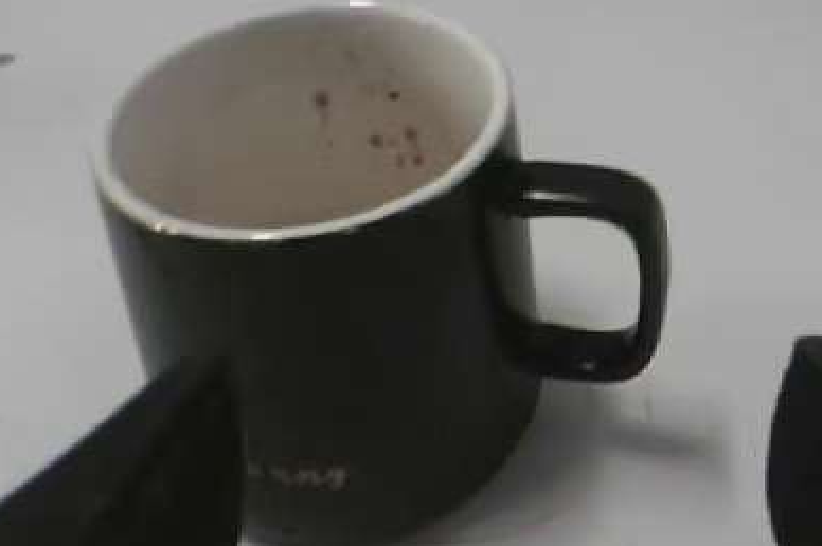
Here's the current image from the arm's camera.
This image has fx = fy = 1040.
(1) In the left-right direction, how far is the black mug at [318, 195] from the fingers? I need it in centimetres. Just the number. Use signs: + is right.
Solution: -4.7
(2) hmm, the handle... left of my hand or right?
Solution: right
(3) How far is it, along the gripper's heading, from the fingertips to the handle? I need it in centimetres. Just the number.
Solution: 8.6
(4) How far does the hand have to reach forward to get level with the black mug? I need it in centimetres. Just the number.
Solution: 14.3
